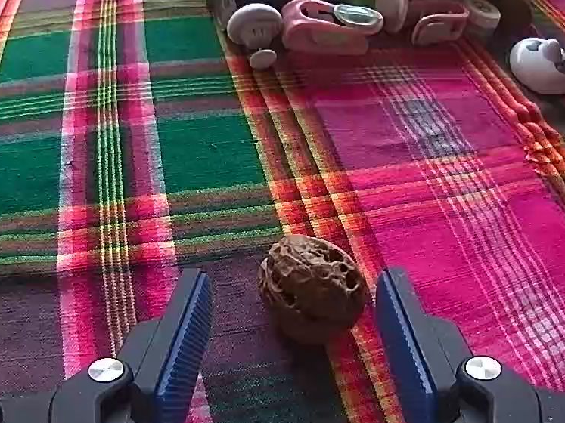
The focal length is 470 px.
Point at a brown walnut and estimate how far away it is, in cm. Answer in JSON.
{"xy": [312, 288], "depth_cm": 11.7}
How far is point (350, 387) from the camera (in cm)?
12.2
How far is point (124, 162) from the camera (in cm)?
16.5
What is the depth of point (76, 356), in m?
0.12
